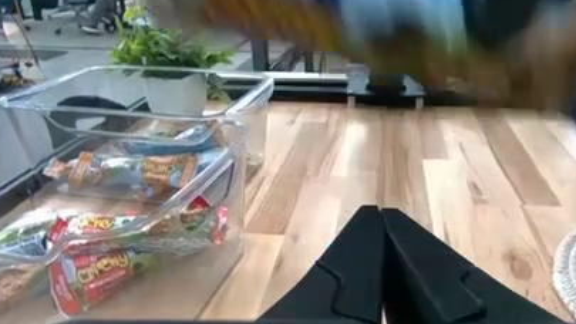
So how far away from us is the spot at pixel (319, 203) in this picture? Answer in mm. 461 mm
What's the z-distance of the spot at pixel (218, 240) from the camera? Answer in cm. 37.2 cm
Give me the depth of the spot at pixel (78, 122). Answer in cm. 54.3 cm
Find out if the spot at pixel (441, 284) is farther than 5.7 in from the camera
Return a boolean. false
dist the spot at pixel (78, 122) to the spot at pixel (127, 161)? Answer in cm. 9.4 cm
